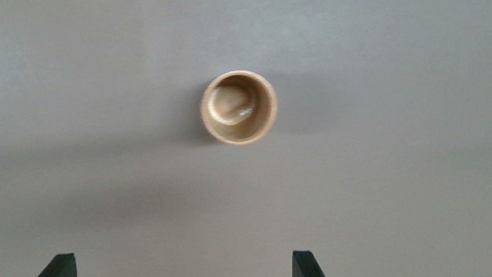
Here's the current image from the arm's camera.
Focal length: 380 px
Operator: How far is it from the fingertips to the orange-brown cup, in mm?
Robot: 369 millimetres
